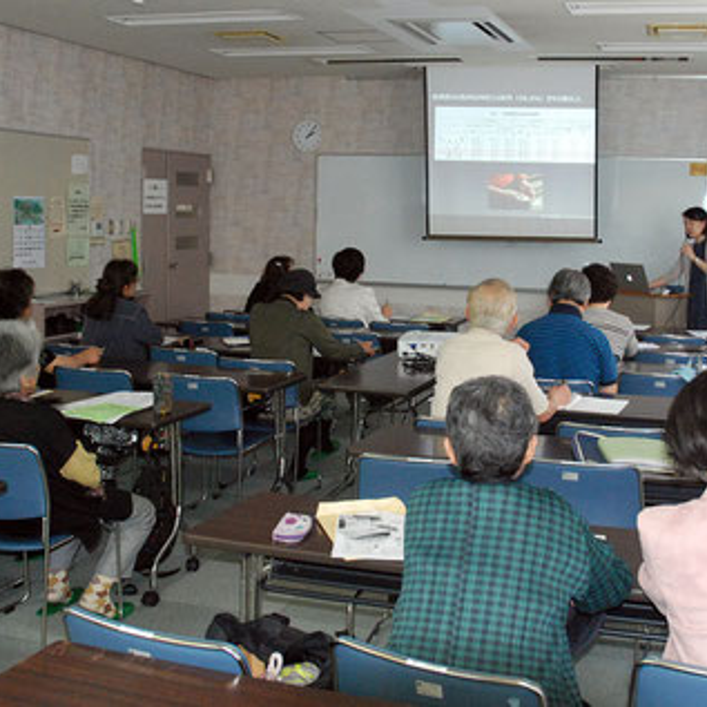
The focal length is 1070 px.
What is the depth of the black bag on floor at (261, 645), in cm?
241.2
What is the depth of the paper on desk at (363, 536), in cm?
276.4
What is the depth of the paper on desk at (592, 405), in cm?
453.9
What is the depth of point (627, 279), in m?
9.227
